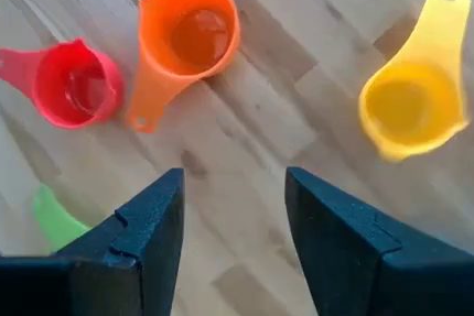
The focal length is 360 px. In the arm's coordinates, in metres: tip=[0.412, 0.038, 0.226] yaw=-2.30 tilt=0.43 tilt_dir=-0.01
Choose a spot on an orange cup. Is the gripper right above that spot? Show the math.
Orange cup: pixel (190, 32)
Going straight down, the gripper lands at: (290, 131)
Offset right in the picture ≈ -0.094 m
Offset up in the picture ≈ 0.095 m
Picture right, in the arm's axes = (cos(yaw), sin(yaw)) = (cos(-2.30), sin(-2.30)) = (-0.666, -0.746)
Picture up, in the arm's axes = (-sin(yaw), cos(yaw)) = (0.746, -0.666)
Move = offset right * picture right + offset up * picture up = -0.094 * (-0.666, -0.746) + 0.095 * (0.746, -0.666) = (0.133, 0.007) m
Goal = tip + move = (0.412, 0.038) + (0.133, 0.007) = (0.545, 0.045) m
Length of the move = sqrt(0.133^2 + 0.007^2) = 0.133 m
Lined up (within 0.02 m)? 0.133 >= 0.02, so no
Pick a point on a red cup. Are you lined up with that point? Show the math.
Red cup: pixel (72, 87)
Going straight down, the gripper lands at: (290, 131)
Offset right in the picture ≈ -0.222 m
Offset up in the picture ≈ 0.043 m
Picture right, in the arm's axes = (cos(yaw), sin(yaw)) = (cos(-2.30), sin(-2.30)) = (-0.666, -0.746)
Picture up, in the arm's axes = (-sin(yaw), cos(yaw)) = (0.746, -0.666)
Move = offset right * picture right + offset up * picture up = -0.222 * (-0.666, -0.746) + 0.043 * (0.746, -0.666) = (0.180, 0.137) m
Goal = tip + move = (0.412, 0.038) + (0.180, 0.137) = (0.592, 0.175) m
Length of the move = sqrt(0.180^2 + 0.137^2) = 0.226 m
Lined up (within 0.02 m)? 0.226 >= 0.02, so no
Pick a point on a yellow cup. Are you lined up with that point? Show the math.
Yellow cup: pixel (410, 104)
Going straight down, the gripper lands at: (290, 131)
Offset right in the picture ≈ 0.101 m
Offset up in the picture ≈ 0.026 m
Picture right, in the arm's axes = (cos(yaw), sin(yaw)) = (cos(-2.30), sin(-2.30)) = (-0.666, -0.746)
Picture up, in the arm's axes = (-sin(yaw), cos(yaw)) = (0.746, -0.666)
Move = offset right * picture right + offset up * picture up = 0.101 * (-0.666, -0.746) + 0.026 * (0.746, -0.666) = (-0.048, -0.093) m
Goal = tip + move = (0.412, 0.038) + (-0.048, -0.093) = (0.364, -0.055) m
Length of the move = sqrt((-0.048)^2 + (-0.093)^2) = 0.105 m
Lined up (within 0.02 m)? 0.105 >= 0.02, so no
